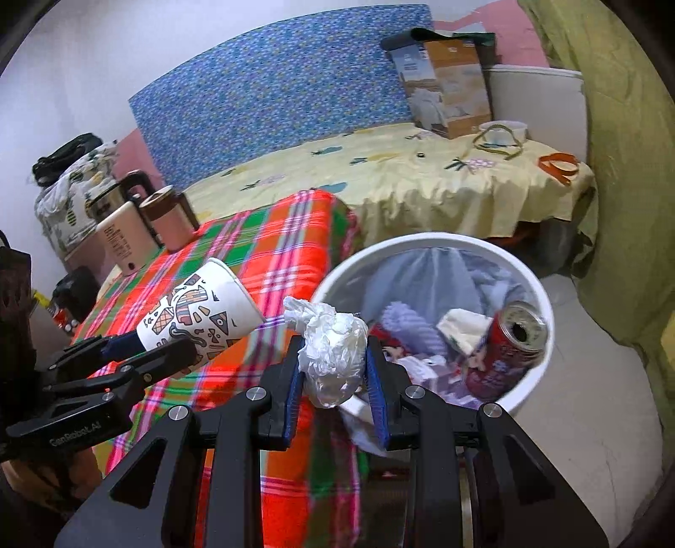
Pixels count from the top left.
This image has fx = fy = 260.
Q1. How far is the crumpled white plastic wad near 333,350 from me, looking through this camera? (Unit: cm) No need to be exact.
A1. around 10 centimetres

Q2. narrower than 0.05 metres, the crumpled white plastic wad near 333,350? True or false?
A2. true

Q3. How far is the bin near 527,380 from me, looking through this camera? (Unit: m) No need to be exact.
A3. around 0.14 metres

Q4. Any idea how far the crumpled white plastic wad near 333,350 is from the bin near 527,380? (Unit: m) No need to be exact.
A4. around 0.15 metres

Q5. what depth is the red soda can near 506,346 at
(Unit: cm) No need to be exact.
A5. around 14 centimetres

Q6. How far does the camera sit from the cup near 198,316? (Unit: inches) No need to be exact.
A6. around 6 inches

